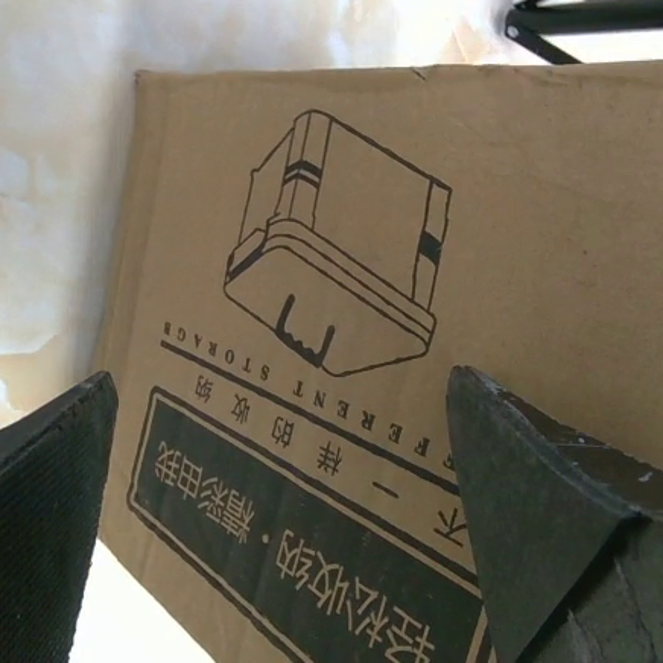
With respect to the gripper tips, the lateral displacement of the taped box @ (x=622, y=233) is 6.5 cm right.
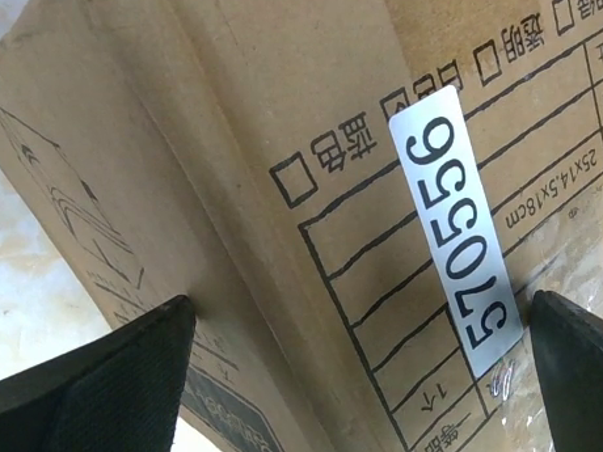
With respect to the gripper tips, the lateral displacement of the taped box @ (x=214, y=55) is 2.4 cm left.
